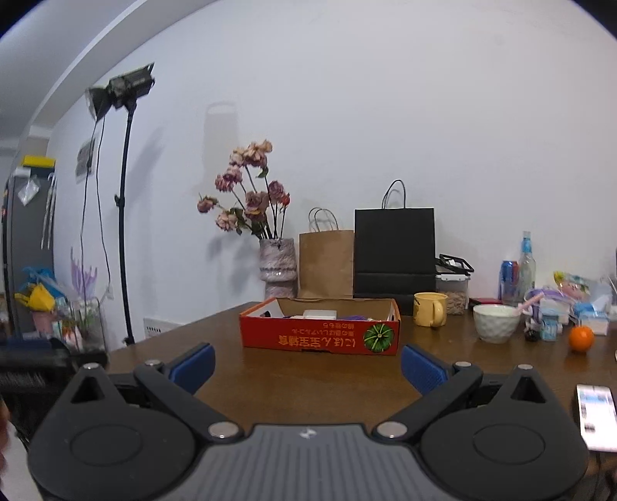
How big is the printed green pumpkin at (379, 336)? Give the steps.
Physical size ≈ 5.8 cm
Opposite edges: (370, 351), (386, 325)
Size in the image = √((386 − 370)² + (351 − 325)²) = 31 px
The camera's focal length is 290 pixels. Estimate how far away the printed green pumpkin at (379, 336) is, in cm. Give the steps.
Depth = focal length × physical size / size in the image = 290 × 5.8 / 31 = 54.3 cm
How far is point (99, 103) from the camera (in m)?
0.748
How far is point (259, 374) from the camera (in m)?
0.469
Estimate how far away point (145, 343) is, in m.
0.598
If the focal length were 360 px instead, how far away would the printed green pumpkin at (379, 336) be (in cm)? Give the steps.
Depth = focal length × physical size / size in the image = 360 × 5.8 / 31 = 67.4 cm
